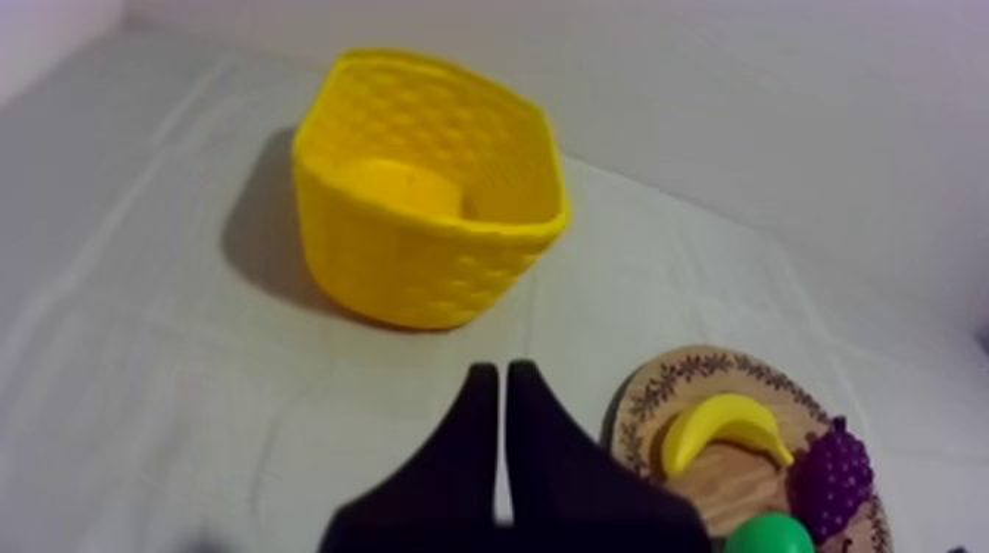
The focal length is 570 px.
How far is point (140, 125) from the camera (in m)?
0.48
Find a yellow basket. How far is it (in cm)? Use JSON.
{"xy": [430, 194], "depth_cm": 54.5}
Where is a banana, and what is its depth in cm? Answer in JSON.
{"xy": [729, 416], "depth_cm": 42.3}
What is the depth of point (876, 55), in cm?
61.9
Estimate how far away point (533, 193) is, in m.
0.45
